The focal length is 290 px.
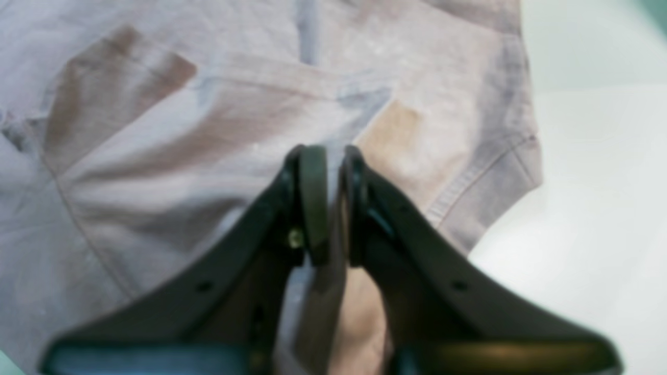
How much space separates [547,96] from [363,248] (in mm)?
146

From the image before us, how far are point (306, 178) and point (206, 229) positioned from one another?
6.8 cm

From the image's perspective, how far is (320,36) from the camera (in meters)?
0.15

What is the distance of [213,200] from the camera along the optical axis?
0.13 m

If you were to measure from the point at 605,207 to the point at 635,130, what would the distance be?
0.167 feet

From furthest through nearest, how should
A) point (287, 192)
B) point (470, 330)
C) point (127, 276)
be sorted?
point (127, 276) → point (287, 192) → point (470, 330)

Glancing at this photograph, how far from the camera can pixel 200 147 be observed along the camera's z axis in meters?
0.14

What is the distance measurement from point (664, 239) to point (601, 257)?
0.04m

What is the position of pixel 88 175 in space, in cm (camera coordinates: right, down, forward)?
(-11.7, -0.6, 13.5)

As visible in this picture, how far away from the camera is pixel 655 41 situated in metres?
0.17

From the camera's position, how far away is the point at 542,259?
14.3 centimetres

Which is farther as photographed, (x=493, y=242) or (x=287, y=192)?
(x=493, y=242)

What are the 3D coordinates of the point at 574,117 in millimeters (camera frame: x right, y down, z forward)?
(134, -39, 158)

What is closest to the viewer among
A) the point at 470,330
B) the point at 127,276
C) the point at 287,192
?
the point at 470,330

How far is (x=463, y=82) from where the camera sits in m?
0.15

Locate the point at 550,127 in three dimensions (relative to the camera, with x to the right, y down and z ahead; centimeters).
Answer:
(11.9, -3.3, 15.6)

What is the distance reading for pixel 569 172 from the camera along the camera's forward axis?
152 mm

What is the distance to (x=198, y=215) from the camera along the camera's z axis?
134 millimetres

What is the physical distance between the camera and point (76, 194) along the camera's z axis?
0.437 ft

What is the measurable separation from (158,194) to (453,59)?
0.17m

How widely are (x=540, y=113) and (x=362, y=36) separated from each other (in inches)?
4.22

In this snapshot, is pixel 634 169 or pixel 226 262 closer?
pixel 226 262
